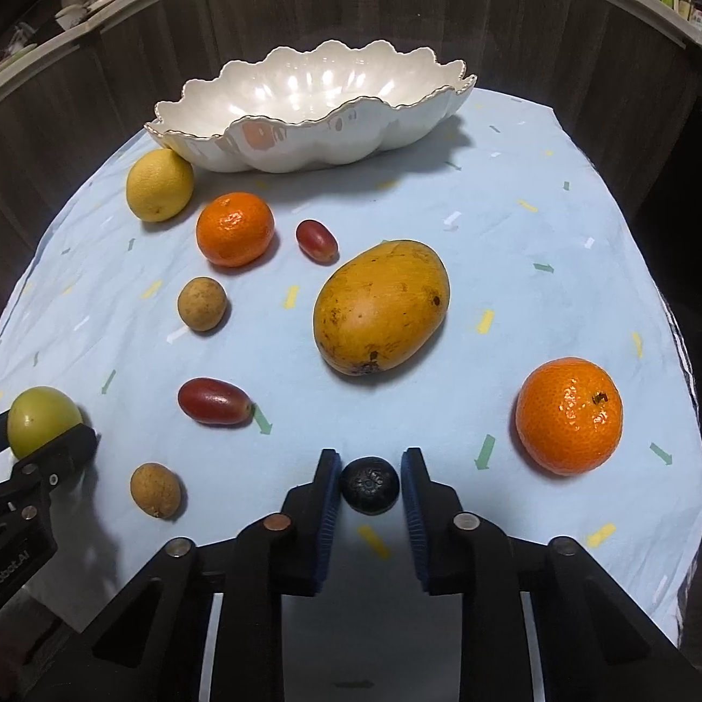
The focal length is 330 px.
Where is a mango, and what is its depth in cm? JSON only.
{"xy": [382, 305], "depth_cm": 11.9}
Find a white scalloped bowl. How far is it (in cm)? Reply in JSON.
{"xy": [387, 91], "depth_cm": 25.9}
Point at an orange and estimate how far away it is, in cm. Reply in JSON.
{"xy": [568, 405], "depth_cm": 10.3}
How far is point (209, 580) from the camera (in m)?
0.060
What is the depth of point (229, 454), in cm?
12.7
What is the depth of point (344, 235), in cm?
18.2
